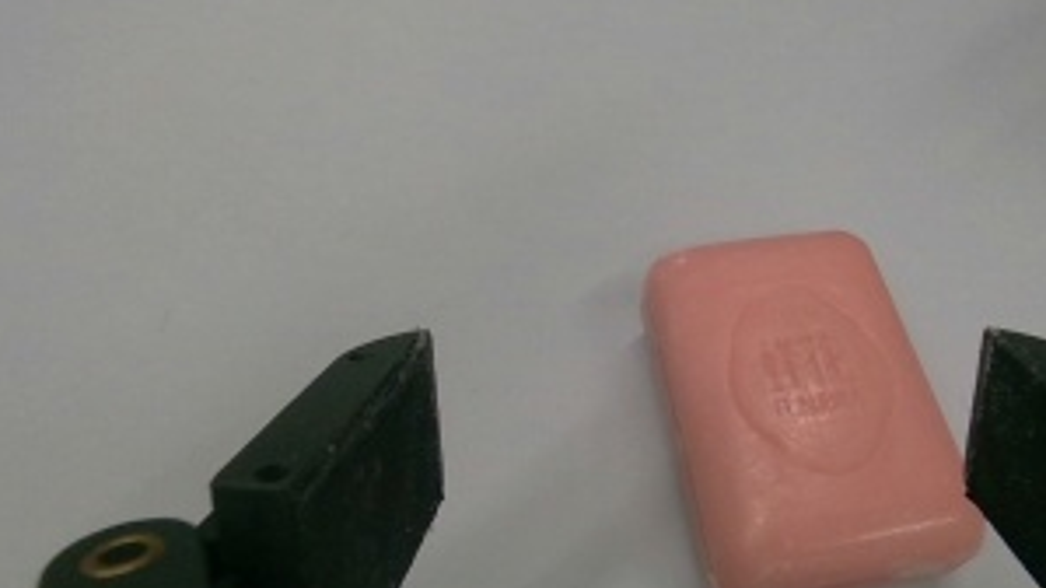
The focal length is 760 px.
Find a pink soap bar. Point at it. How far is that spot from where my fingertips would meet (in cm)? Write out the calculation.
Where the fingertips would meet: pixel (691, 383), depth ~ 11.4 cm
Pink soap bar: pixel (834, 512), depth ~ 13.7 cm
Ahead = object depth - fingertip depth = 13.7 - 11.4 = 2.3 cm
Right of the fingertips ~ 2.8 cm
Down from the fingertips ~ 2.5 cm
Total distance = sqrt(ahead**2 + right**2 + down**2) = sqrt(2.3**2 + 2.8**2 + 2.5**2) = 4.4 cm
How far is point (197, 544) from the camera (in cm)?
6.6
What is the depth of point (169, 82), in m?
0.23
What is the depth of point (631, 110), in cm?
23.1
